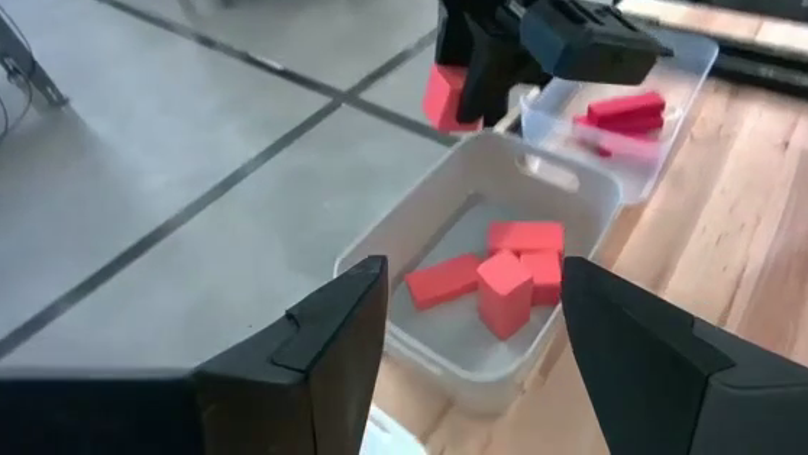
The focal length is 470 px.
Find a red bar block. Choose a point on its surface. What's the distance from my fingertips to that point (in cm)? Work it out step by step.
Where the fingertips would meet: at (484, 280), depth: about 11.0 cm
Red bar block: at (548, 273), depth: about 35.3 cm
Forward = object depth - fingertip depth = 35.3 - 11.0 = 24.3 cm
Right of the fingertips: about 7.1 cm
Down from the fingertips: about 3.7 cm
Total distance = sqrt(forward^2 + right^2 + down^2) = sqrt(24.3^2 + 7.1^2 + 3.7^2) = 25.6 cm
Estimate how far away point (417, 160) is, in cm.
176.3
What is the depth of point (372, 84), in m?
2.17
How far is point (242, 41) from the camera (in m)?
2.59
